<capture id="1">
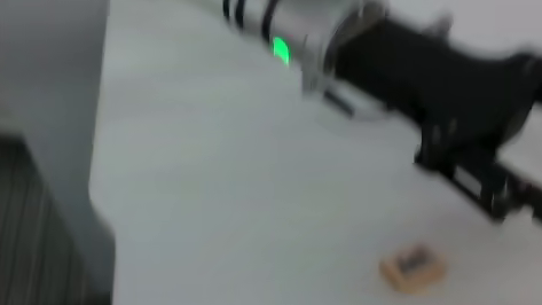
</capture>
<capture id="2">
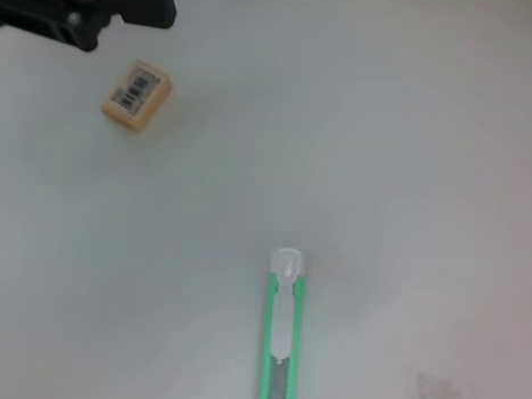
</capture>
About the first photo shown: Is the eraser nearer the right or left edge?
right

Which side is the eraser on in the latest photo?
left

